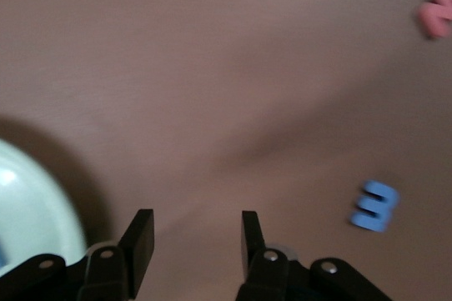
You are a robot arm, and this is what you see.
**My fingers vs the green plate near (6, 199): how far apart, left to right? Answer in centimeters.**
left 15.1

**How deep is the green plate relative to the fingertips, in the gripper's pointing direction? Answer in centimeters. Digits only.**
8.0

